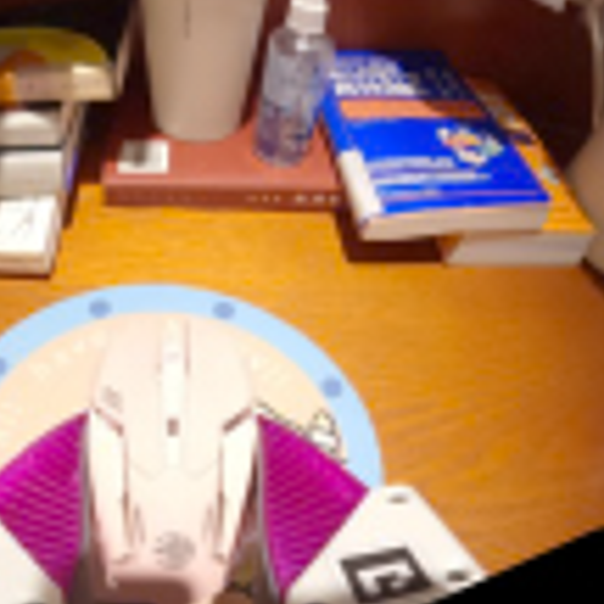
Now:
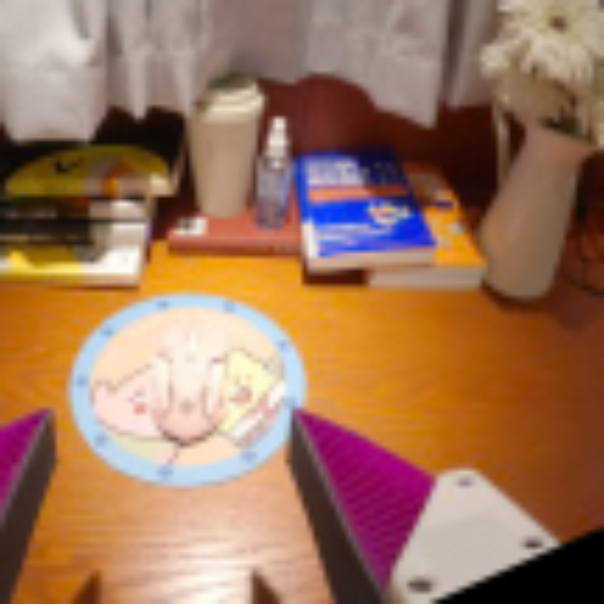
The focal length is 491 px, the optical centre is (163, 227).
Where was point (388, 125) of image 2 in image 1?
[441, 18]
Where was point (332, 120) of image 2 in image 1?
[358, 4]
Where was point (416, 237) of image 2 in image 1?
[520, 185]
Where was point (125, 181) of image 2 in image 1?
[27, 77]
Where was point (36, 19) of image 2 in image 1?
out of view
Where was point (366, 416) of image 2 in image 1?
[477, 506]
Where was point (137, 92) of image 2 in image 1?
out of view
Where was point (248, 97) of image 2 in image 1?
out of view
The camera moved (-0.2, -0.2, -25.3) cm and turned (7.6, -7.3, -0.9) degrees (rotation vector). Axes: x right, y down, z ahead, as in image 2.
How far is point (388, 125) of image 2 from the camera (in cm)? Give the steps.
In image 1: (441, 18)
Lens distortion: too large to triangulate
Depth by eye ~ 61.0 cm
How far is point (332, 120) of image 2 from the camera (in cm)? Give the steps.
In image 1: (358, 4)
Lens distortion: too large to triangulate
Depth by eye ~ 61.9 cm
